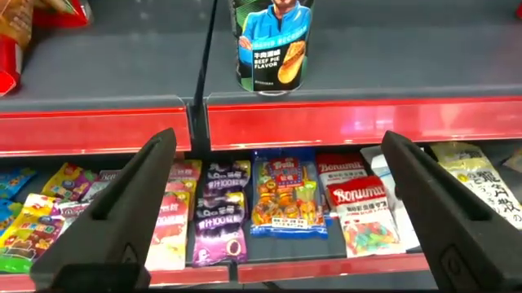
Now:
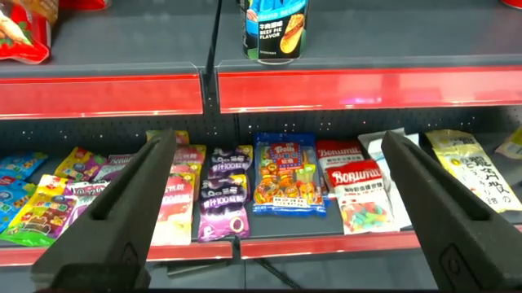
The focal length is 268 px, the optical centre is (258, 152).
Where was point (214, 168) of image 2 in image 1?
[210, 185]
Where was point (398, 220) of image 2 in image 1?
[404, 241]
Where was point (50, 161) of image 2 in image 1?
[38, 178]
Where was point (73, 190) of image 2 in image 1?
[61, 210]
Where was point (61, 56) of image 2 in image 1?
[32, 84]
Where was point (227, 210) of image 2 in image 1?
[223, 232]
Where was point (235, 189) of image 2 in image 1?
[232, 208]
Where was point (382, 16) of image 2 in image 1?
[389, 34]
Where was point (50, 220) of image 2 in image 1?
[35, 244]
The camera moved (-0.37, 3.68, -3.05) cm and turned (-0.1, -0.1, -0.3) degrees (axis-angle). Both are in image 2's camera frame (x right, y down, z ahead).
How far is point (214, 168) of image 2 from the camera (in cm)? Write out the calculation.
Match in image 1: (210, 185)
Lens distortion: small
Without the rotation = (210, 185) rotated by (0.1, 0.1, 0.3) degrees = (210, 184)
Shift in y = 184 - 168 = 16 px
Pixels from centre = 184 - 152 = 32 px
Depth = (focal length * move down - pixels from centre * move ahead) / shift = (268 * 3.68 - 32 * (-3.05)) / 16 = (986.24 - (-97.6)) / 16 = 1083.84 / 16 = 67.7 cm
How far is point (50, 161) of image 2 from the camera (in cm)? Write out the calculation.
Match in image 1: (38, 178)
Lens distortion: small
Without the rotation = (38, 178) rotated by (0.1, 0.1, 0.3) degrees = (39, 176)
Shift in y = 176 - 161 = 15 px
Pixels from centre = 176 - 152 = 24 px
Depth = (focal length * move down - pixels from centre * move ahead) / shift = (268 * 3.68 - 24 * (-3.05)) / 15 = (986.24 - (-73.2)) / 15 = 1059.44 / 15 = 70.6 cm
